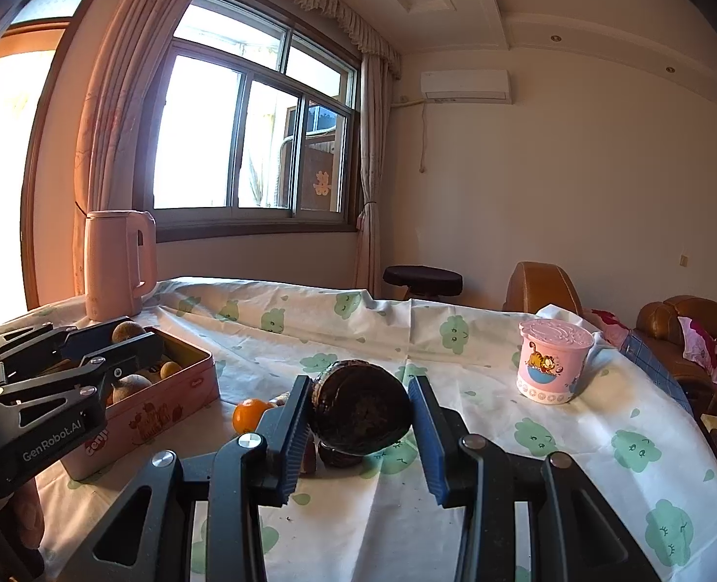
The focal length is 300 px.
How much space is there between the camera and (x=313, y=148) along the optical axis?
6.801ft

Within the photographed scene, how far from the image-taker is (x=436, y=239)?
2.472 m

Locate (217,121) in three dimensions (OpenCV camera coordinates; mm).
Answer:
(-769, -942, 1325)

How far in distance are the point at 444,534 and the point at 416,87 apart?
3.012 m

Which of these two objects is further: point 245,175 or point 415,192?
point 415,192

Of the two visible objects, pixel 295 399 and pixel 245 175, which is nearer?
pixel 295 399

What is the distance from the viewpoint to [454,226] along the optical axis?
2378 millimetres

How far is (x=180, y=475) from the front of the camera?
0.195 feet

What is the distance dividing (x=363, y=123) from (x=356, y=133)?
0.135 meters

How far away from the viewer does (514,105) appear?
190.0cm

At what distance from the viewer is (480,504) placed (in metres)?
0.050

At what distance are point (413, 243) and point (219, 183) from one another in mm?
1691

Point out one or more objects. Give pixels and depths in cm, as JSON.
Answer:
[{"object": "open pink tin", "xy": [160, 408], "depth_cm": 21.1}, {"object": "dark brown round fruit", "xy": [362, 413], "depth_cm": 9.9}]

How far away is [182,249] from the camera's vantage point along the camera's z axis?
4.059 ft

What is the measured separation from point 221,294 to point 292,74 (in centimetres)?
199.7

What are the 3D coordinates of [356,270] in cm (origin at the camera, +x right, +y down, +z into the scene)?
(-1.4, -16.9, 250.4)

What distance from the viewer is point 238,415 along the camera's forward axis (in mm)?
220

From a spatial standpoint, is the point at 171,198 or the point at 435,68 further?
the point at 435,68
